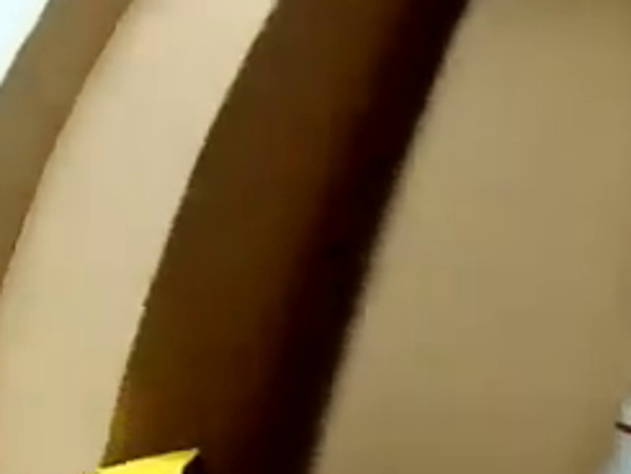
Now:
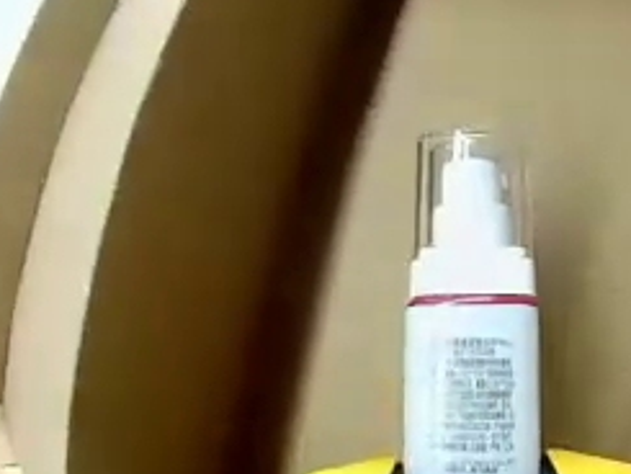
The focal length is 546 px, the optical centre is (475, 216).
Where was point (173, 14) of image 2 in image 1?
[258, 20]
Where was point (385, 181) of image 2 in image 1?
[425, 212]
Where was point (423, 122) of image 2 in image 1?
[471, 155]
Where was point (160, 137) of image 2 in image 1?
[232, 148]
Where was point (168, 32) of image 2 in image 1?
[253, 39]
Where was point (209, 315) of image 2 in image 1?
[248, 335]
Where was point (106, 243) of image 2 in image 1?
[170, 255]
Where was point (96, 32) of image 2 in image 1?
[121, 22]
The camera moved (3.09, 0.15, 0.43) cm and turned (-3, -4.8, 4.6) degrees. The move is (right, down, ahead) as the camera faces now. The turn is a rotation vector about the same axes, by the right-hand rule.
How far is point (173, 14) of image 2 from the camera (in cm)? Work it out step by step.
Same point in image 1: (258, 20)
Lens distortion: too large to triangulate
Depth ≈ 12.1 cm
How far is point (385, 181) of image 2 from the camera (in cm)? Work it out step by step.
Same point in image 1: (425, 212)
Lens distortion: small
With the camera's turn undone = (425, 212) rotated by (3, 4.8, -4.6) degrees = (469, 186)
Parallax in x = 469 − 385 = 84 px
Pixels from centre = 469 − 475 = -6 px
Depth = (focal length × move right − pixels from centre × move ahead) / parallax = (546 × 3.09 − (-6) × 0.43) / 84 = (1687.14 − (-2.58)) / 84 = 1689.72 / 84 = 20.1 cm
